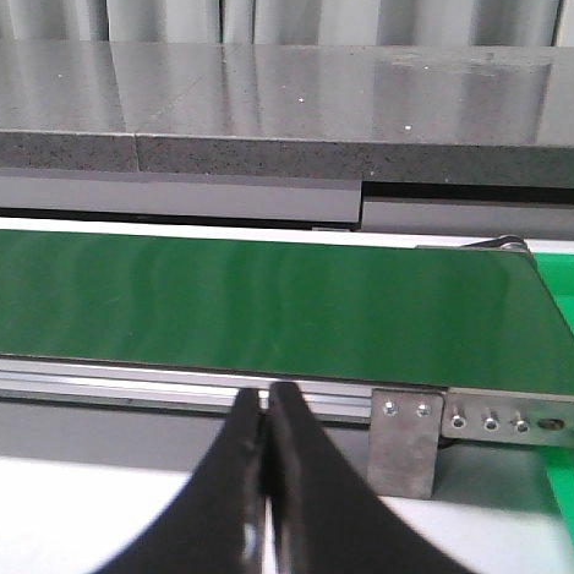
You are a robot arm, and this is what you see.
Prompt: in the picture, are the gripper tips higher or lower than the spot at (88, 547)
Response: Higher.

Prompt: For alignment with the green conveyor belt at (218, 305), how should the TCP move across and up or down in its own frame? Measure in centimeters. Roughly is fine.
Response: Left 3 cm, down 8 cm.

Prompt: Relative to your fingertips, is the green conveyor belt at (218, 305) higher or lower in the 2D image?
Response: Higher.

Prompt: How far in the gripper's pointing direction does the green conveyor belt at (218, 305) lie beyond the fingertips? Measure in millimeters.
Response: Approximately 229 mm.

